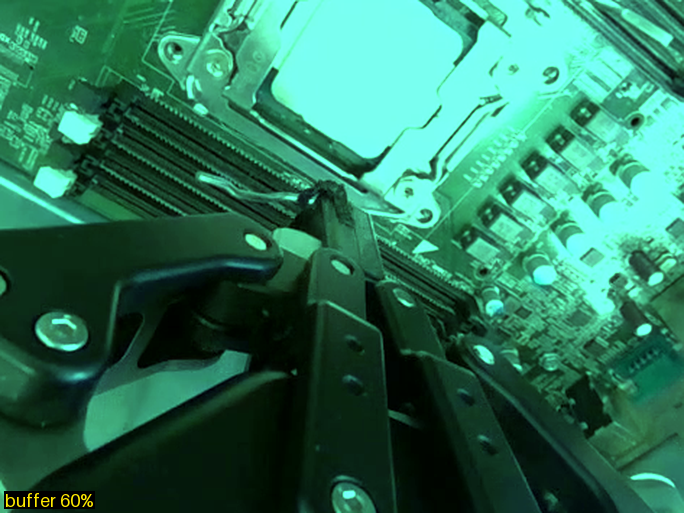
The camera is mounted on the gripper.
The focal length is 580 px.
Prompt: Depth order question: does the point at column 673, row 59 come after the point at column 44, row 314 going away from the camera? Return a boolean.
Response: True

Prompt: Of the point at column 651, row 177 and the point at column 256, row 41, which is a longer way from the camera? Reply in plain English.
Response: Between the point at column 651, row 177 and the point at column 256, row 41, the greater distance from the camera belongs to the point at column 651, row 177.

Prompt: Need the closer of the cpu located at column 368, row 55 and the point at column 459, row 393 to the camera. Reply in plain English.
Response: In the depth comparison of the cpu located at column 368, row 55 and the point at column 459, row 393, the closer one is the point at column 459, row 393.

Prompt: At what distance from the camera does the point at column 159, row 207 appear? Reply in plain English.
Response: The distance from the camera to the point at column 159, row 207 is 19 centimetres.

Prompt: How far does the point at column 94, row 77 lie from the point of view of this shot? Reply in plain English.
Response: The point at column 94, row 77 is at a depth of 17 centimetres.

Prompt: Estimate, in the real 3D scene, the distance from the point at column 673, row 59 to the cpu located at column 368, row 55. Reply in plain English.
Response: The point at column 673, row 59 and the cpu located at column 368, row 55 are 9 centimetres apart.

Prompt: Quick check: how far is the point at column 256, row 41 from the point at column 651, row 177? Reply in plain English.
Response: From the point at column 256, row 41 to the point at column 651, row 177 it is 13 centimetres.

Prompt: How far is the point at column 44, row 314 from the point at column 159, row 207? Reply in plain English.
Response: Taking depth into account, the point at column 44, row 314 and the point at column 159, row 207 are 12 centimetres apart.

